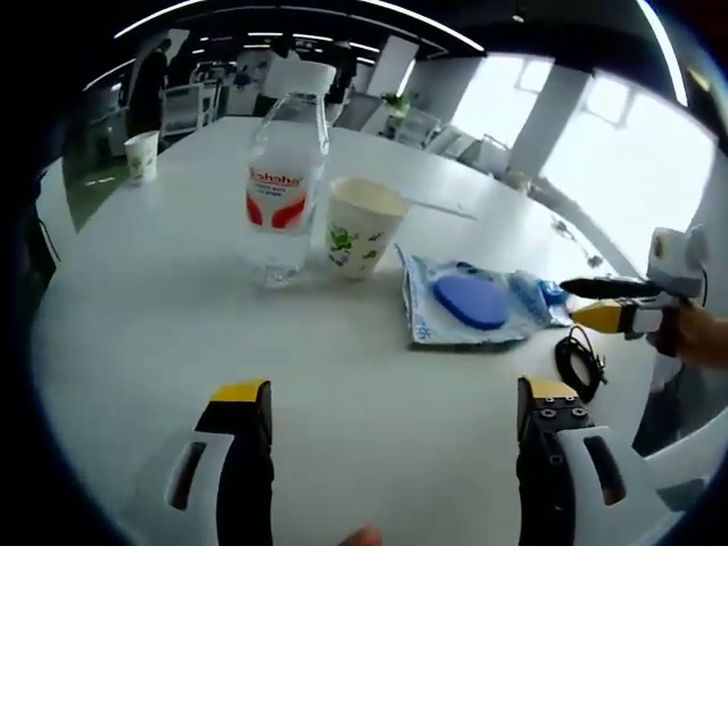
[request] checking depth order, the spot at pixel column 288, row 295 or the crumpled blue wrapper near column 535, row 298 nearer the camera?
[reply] The spot at pixel column 288, row 295
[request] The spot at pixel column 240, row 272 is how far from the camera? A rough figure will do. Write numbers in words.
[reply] Nineteen centimetres
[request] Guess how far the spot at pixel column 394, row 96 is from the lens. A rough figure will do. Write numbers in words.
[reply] Two hundred seventy-one centimetres
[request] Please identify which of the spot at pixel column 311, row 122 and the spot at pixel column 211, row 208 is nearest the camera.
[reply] The spot at pixel column 311, row 122
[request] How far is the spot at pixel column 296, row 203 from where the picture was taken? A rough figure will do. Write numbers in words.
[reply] Fourteen centimetres
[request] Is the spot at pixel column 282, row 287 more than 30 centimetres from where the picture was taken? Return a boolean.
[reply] False
